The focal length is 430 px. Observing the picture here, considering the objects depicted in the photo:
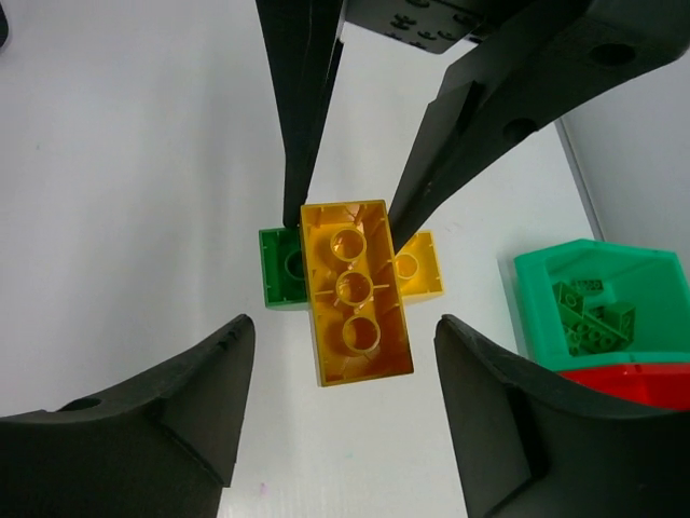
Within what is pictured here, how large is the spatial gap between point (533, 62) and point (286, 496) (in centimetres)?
30.6

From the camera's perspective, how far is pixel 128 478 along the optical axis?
2.52 inches

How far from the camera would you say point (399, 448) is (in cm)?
34.3

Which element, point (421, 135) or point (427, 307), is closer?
point (421, 135)

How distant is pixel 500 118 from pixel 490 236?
381 millimetres

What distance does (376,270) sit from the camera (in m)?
0.165

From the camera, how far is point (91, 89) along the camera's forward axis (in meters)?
0.364

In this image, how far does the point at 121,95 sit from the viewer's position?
37.3 cm

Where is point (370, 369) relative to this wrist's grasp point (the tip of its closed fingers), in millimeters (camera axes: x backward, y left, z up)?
(-3, -9, -15)

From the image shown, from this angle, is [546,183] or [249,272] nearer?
[249,272]

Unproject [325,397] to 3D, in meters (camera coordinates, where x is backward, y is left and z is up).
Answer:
(-0.336, 0.020, -0.107)

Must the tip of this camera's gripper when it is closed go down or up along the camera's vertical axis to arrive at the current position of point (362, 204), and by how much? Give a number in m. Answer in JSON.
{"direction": "up", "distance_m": 0.046}

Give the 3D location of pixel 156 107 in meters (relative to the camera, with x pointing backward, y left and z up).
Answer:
(-0.381, 0.176, 0.140)

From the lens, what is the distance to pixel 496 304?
1.445ft

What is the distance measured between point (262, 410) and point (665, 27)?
30.9 centimetres

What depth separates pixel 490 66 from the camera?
113 mm

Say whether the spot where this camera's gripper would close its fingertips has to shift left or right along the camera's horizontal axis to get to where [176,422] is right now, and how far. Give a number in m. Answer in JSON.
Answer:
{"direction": "left", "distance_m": 0.032}

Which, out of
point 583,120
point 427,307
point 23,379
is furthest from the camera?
point 583,120

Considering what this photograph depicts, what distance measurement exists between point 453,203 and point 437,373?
0.194 m

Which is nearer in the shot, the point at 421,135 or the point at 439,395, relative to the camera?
the point at 421,135

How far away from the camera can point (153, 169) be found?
357 mm

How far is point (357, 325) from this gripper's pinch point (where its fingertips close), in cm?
1.0

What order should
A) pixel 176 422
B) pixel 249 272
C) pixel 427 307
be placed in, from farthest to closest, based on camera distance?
1. pixel 427 307
2. pixel 249 272
3. pixel 176 422

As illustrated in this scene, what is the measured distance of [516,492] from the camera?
0.079 metres

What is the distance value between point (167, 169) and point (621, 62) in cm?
34.9

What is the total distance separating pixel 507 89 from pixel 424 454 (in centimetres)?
31.8

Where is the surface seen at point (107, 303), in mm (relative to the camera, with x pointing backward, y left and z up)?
(-303, 175, -30)
